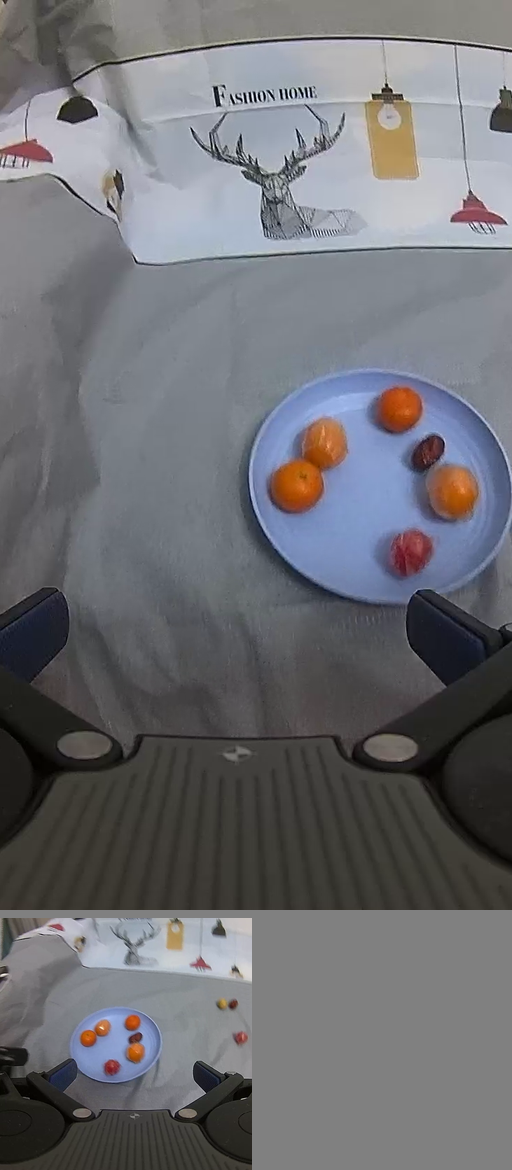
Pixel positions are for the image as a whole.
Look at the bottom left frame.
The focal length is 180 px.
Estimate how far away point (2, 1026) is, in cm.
32.5
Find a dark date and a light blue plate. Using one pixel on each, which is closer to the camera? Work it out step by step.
Dark date: at (135, 1037), depth ≈ 39.4 cm
Light blue plate: at (89, 1069), depth ≈ 35.2 cm
Comparison: 35.2 < 39.4
Closer: light blue plate
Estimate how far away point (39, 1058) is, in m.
0.375
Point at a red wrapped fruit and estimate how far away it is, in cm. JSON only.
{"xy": [111, 1066], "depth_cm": 33.6}
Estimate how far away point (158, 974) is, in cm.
58.2
